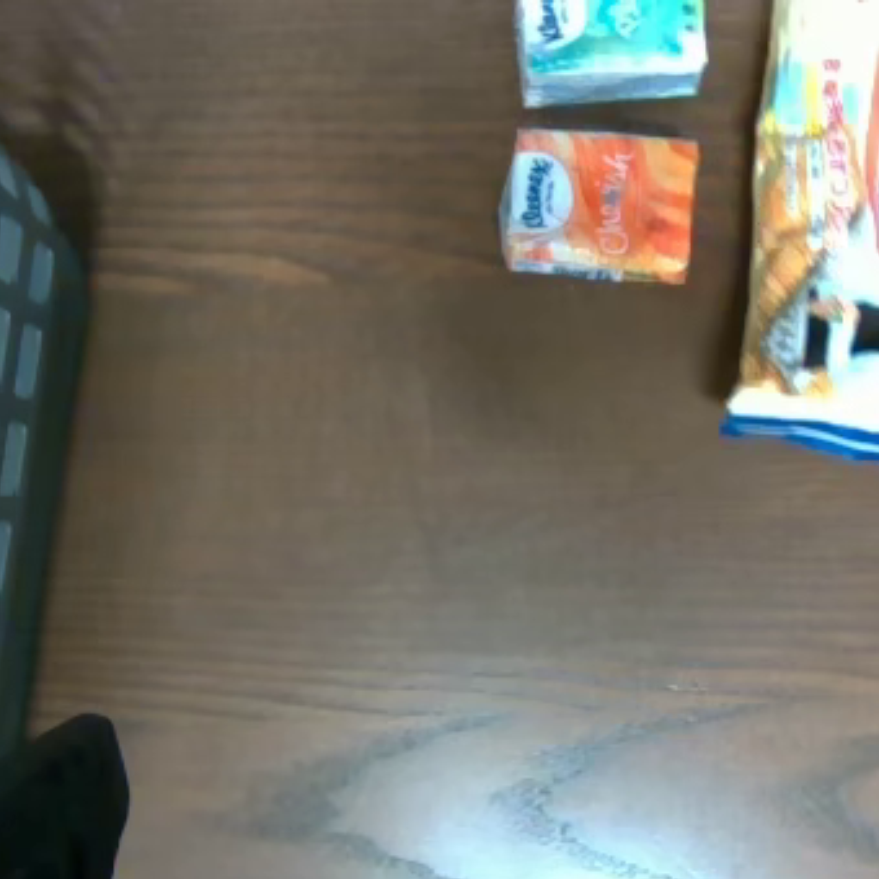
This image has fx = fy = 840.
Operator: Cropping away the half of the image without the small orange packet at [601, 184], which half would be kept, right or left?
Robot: right
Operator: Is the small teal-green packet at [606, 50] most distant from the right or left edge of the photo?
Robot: left
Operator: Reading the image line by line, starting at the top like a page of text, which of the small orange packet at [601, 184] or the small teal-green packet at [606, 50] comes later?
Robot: the small orange packet
